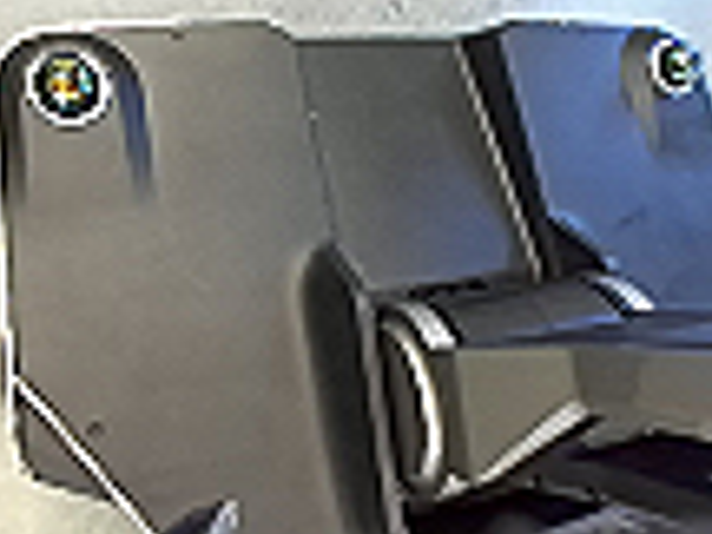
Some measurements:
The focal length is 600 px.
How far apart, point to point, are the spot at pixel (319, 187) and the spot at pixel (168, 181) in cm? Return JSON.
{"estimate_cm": 11.1}

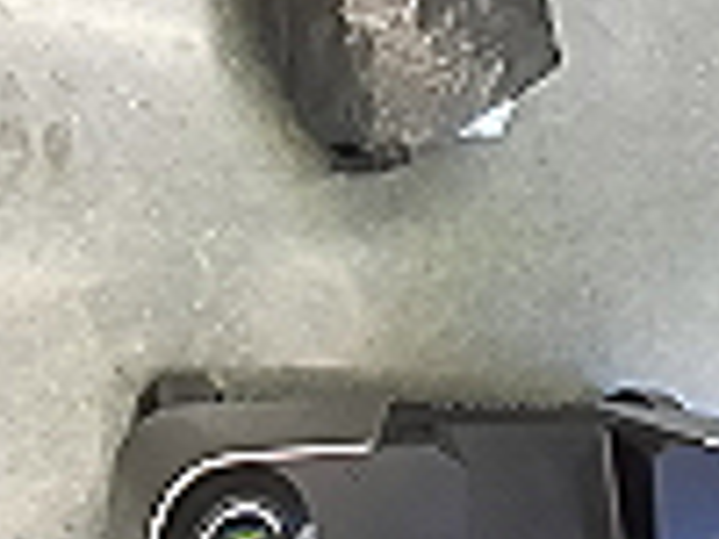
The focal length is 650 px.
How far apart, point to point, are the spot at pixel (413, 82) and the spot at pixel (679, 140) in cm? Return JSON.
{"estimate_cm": 59.5}

